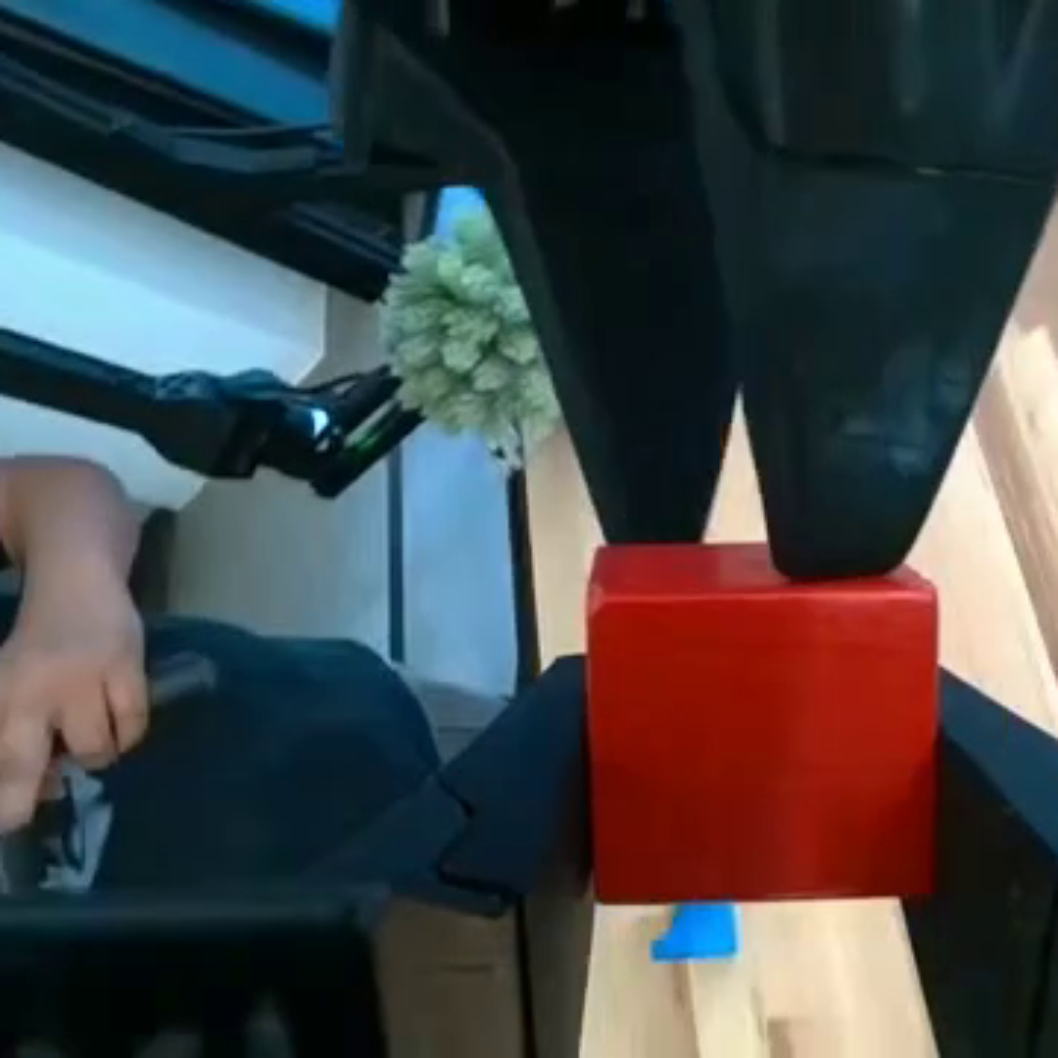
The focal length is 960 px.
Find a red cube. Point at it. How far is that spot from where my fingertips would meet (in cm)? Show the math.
Where the fingertips would meet: at (735, 695), depth: about 10.9 cm
Red cube: at (756, 736), depth: about 8.6 cm
Forward = object depth - fingertip depth = 8.6 - 10.9 = -2.3 cm
Right of the fingertips: about 0.0 cm
Down from the fingertips: about 0.0 cm
Straight-line distance = sqrt(forward^2 + right^2 + down^2) = sqrt((-2.3)^2 + 0.0^2 + 0.0^2) = 2.3 cm
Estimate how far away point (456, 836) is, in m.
0.066
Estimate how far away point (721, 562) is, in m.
0.096
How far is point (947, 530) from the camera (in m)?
0.430
